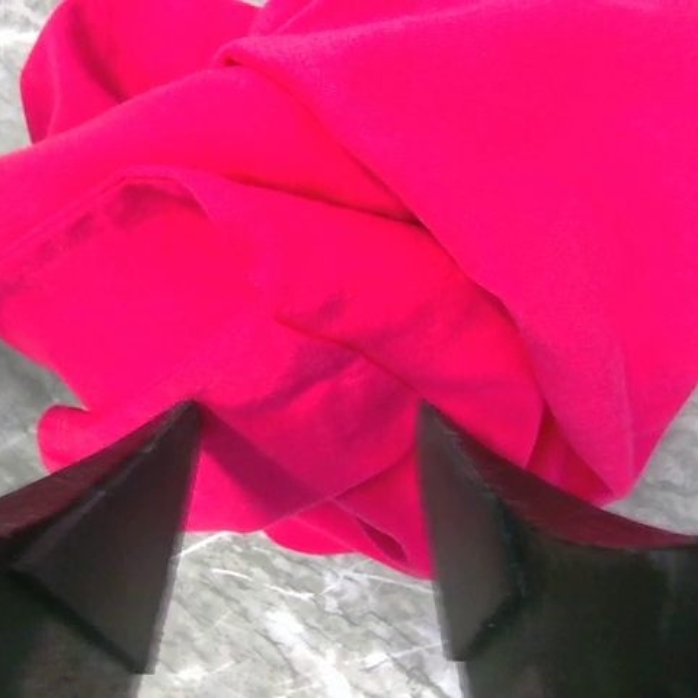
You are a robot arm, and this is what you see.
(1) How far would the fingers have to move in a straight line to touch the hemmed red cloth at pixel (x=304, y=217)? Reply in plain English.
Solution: 2.1 in from the fingertips.
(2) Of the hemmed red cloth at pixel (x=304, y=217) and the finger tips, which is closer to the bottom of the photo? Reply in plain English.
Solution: The finger tips are nearer the bottom of the photo than the hemmed red cloth at pixel (x=304, y=217).
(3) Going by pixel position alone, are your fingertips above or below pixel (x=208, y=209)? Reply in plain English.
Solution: The fingertips appear below pixel (x=208, y=209) in the photo.
